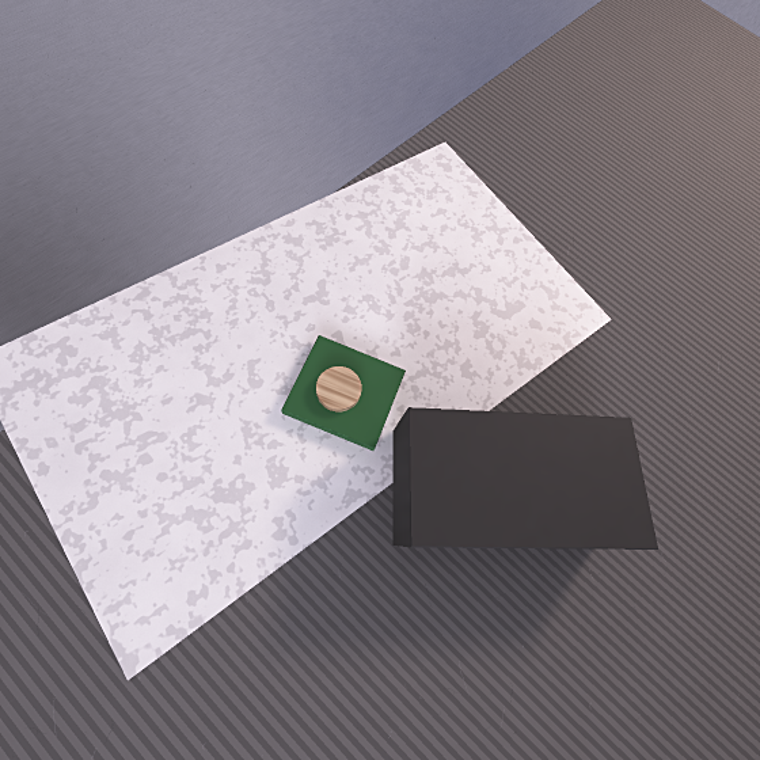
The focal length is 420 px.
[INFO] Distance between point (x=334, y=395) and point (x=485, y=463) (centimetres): 13.7 centimetres
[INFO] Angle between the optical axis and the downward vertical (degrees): 22 degrees
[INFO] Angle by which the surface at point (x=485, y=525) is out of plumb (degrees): 90 degrees
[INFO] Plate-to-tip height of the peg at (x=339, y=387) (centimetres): 0.8 centimetres
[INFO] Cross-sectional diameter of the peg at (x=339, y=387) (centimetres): 3.9 centimetres
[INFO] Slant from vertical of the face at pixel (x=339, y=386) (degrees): 90 degrees
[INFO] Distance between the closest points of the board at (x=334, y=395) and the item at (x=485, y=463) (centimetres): 0.9 centimetres
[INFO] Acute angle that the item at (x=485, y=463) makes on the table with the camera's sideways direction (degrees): 1 degree
